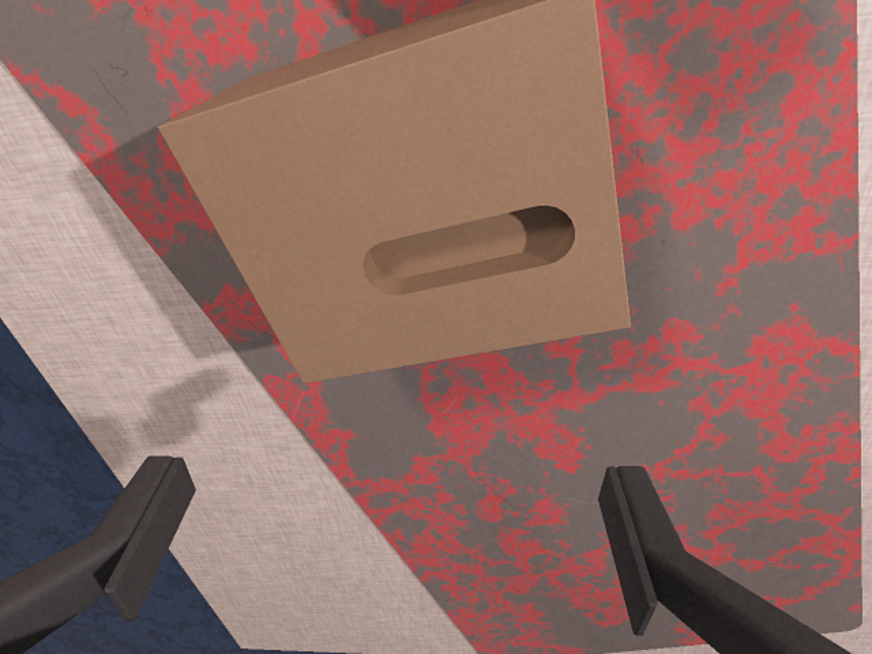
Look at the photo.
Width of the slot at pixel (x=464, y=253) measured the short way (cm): 1.9
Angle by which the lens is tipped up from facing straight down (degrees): 36
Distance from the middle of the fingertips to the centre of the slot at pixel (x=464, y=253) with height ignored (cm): 2.0
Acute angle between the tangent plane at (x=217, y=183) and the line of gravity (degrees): 90
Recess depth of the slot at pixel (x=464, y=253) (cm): 1.1
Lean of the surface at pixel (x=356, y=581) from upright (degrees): 90
